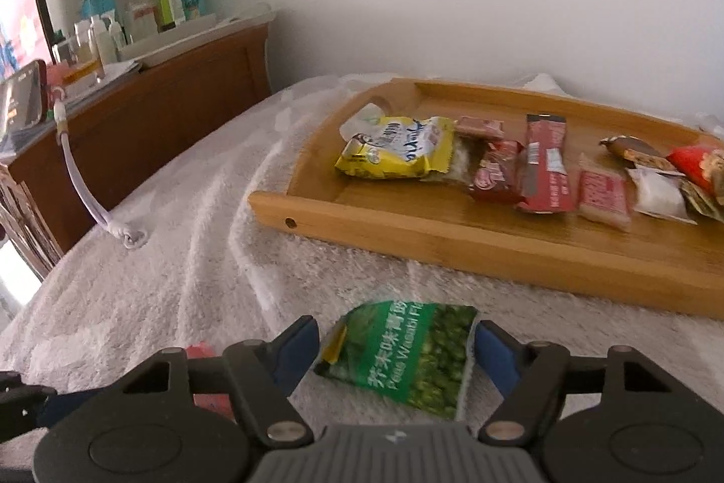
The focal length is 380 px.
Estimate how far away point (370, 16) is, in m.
0.543
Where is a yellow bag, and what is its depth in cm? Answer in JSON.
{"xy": [397, 147], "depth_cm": 24.4}
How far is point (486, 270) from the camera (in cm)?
18.6
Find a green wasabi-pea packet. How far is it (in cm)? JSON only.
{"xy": [404, 358], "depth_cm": 14.4}
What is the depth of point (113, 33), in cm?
42.3
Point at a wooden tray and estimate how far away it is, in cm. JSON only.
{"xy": [452, 235], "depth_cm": 18.1}
